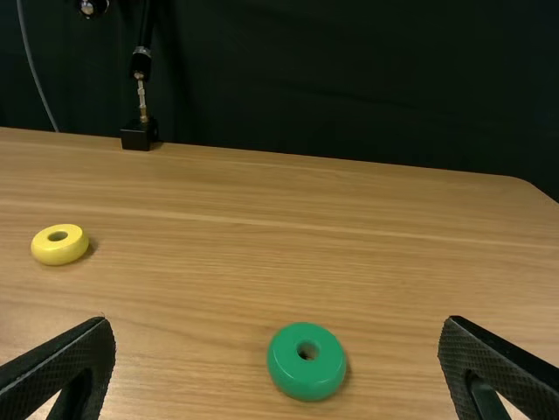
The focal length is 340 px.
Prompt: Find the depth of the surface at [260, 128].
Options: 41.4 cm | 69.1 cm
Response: 69.1 cm

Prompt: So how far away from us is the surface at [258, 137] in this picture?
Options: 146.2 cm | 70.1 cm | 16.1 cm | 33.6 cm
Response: 70.1 cm

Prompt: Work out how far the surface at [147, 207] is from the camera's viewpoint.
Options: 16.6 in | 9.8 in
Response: 16.6 in

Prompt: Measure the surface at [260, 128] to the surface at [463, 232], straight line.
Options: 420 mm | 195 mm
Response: 420 mm

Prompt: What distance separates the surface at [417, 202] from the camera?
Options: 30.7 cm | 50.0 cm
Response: 50.0 cm

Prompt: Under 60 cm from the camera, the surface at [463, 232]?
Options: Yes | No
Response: Yes

